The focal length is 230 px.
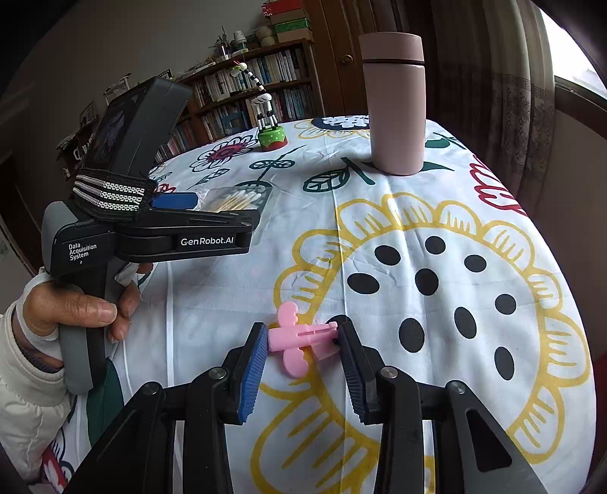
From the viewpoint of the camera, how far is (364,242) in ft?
0.553

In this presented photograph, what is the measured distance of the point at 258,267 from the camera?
17.3cm

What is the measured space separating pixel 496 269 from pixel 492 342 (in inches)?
2.30

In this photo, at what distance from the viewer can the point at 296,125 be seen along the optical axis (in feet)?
1.345

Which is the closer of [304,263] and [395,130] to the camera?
[304,263]

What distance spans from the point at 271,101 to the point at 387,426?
1542 millimetres

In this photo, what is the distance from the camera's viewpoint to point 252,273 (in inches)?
6.72

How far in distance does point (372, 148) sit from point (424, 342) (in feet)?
0.711

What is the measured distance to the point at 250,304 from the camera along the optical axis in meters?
0.152

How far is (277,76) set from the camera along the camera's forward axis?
103.2 centimetres

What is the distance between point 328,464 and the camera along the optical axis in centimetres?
8.1

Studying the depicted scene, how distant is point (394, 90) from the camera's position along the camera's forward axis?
159 millimetres

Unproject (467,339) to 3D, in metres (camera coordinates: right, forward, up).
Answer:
(0.092, 0.105, -0.040)

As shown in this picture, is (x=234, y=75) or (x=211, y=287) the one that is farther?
(x=234, y=75)

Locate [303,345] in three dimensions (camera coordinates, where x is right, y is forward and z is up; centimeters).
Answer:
(-0.1, 12.3, -4.3)

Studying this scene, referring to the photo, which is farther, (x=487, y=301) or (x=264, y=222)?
(x=264, y=222)

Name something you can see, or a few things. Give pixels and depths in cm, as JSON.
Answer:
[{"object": "pink plastic clip", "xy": [298, 338], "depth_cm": 12.4}]

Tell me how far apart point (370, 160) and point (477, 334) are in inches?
8.94
